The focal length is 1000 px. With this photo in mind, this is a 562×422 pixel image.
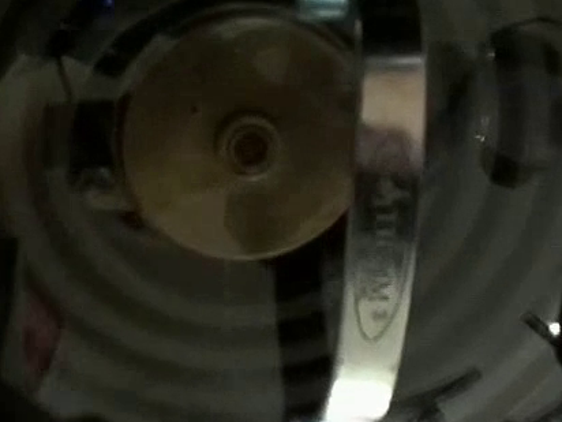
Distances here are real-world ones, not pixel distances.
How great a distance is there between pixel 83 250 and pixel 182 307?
30 mm

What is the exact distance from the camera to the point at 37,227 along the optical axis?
9.55 inches

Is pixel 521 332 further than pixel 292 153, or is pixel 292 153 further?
pixel 521 332

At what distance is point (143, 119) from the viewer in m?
0.23

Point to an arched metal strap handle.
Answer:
(378, 242)

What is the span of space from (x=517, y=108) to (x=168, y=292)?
9.6 centimetres

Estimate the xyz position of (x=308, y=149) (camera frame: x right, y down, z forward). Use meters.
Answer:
(0.006, -0.015, 0.242)

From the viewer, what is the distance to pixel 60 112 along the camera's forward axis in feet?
0.77

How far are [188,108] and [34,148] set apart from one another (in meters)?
0.04

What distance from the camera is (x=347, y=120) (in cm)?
24.0

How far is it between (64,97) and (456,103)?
0.308ft

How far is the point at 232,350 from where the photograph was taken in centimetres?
26.3

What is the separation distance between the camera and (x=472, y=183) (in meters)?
0.26

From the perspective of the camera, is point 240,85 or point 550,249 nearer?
point 240,85

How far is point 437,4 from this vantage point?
0.24 m

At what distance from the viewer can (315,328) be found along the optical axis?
0.26m

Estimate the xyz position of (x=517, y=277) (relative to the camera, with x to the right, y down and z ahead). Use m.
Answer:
(0.058, 0.016, 0.267)
